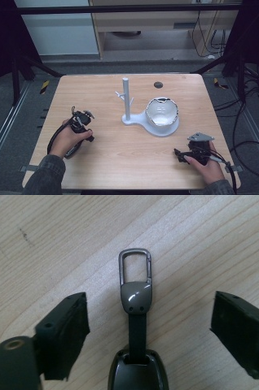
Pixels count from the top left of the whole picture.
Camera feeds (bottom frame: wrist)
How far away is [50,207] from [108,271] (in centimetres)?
6.0

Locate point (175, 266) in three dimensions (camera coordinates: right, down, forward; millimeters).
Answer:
(31, -18, 118)

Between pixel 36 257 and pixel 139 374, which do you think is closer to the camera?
pixel 139 374

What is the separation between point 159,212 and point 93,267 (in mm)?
58

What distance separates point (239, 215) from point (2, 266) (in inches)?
6.65

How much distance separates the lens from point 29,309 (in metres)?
0.132

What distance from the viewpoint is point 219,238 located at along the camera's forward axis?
0.113 meters

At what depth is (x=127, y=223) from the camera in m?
0.118

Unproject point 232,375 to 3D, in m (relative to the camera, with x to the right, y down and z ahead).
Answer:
(0.072, 0.058, 0.121)

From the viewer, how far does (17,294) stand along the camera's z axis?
0.432 ft

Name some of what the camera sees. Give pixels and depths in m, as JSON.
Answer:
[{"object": "grey metal clip", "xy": [134, 271], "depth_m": 0.121}, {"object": "key fob", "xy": [137, 357], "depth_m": 0.109}]

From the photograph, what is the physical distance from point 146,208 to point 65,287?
0.257 feet

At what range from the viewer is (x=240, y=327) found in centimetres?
7.3

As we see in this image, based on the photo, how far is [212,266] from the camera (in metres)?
0.115

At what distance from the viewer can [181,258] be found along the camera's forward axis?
0.117 m

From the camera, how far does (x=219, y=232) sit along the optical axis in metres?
0.113
